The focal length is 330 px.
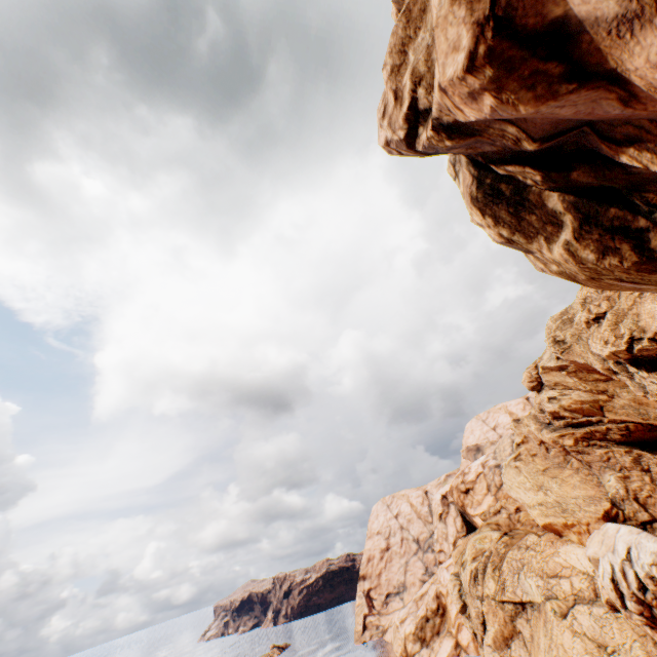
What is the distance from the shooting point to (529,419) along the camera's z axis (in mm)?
46906

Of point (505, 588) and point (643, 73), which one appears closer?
point (643, 73)

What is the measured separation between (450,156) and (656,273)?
20.6ft

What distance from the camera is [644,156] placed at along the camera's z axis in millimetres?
4543

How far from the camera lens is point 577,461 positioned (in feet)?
135

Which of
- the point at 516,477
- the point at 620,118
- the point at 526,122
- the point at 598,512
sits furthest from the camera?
the point at 516,477

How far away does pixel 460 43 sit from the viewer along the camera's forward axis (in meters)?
4.11

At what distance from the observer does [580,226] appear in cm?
718

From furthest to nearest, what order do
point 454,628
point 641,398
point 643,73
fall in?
point 454,628, point 641,398, point 643,73

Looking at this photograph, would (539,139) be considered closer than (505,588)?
Yes

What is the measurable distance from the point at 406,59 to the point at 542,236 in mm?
5168

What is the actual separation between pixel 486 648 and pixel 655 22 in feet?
206

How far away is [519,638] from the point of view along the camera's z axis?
136ft

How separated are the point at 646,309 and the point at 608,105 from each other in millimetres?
21187

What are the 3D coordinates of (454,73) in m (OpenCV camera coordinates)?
(1.62, -3.29, 4.23)

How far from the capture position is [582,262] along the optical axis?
7.21m

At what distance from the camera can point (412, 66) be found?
7027 millimetres

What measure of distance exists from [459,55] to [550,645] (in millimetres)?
55024

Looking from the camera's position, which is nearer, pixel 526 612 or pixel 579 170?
pixel 579 170

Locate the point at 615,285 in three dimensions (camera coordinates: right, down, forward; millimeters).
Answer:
(6431, -955, 7363)

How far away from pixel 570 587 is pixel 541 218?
52116mm

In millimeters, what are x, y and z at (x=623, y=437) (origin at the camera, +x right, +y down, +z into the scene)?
(30575, 11326, 34031)

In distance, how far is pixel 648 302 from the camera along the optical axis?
1853 centimetres
